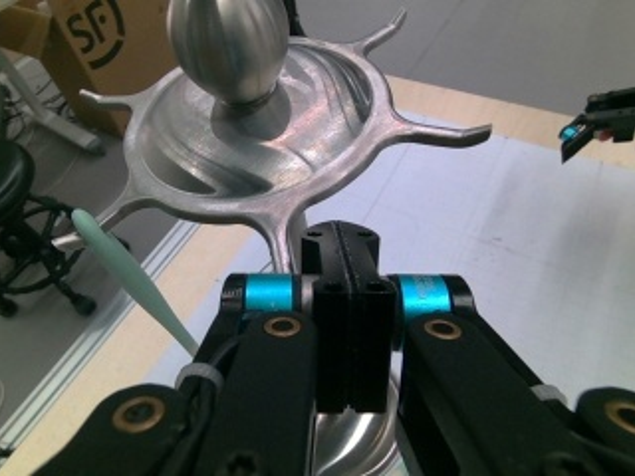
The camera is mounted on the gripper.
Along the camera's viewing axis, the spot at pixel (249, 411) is 5 cm out.
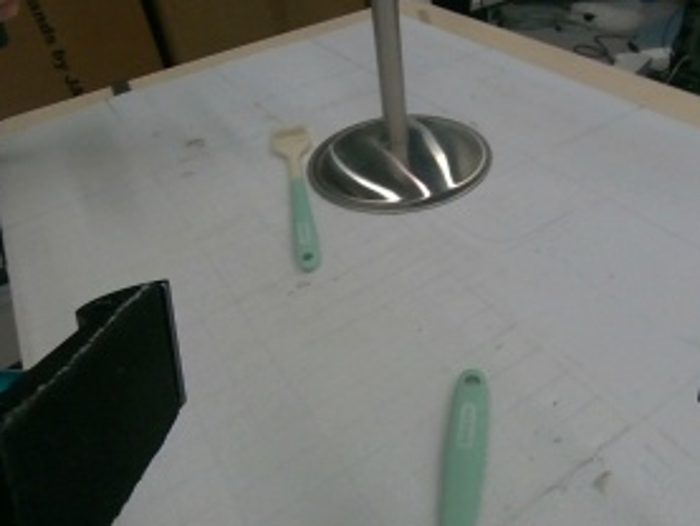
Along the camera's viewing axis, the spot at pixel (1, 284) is 142 cm out.
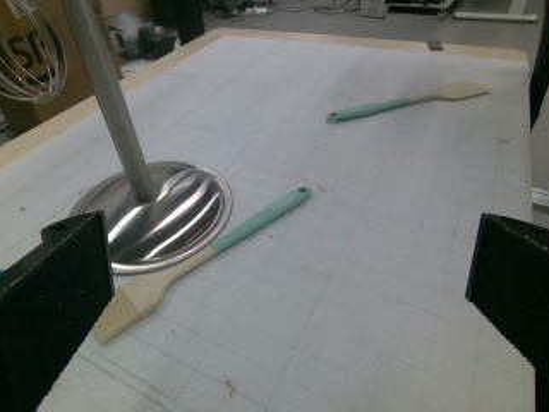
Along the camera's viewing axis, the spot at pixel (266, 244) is 29 cm out.
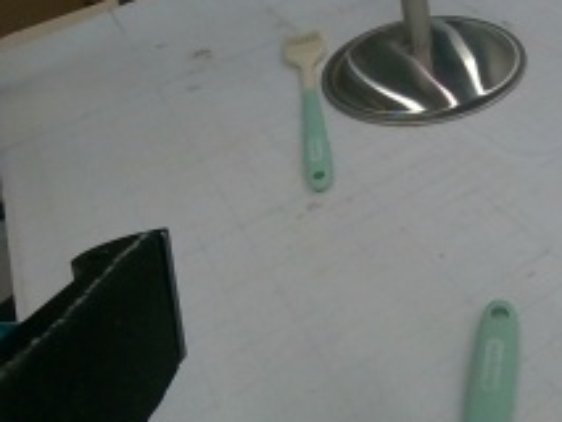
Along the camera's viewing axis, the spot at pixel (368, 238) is 30 cm out.
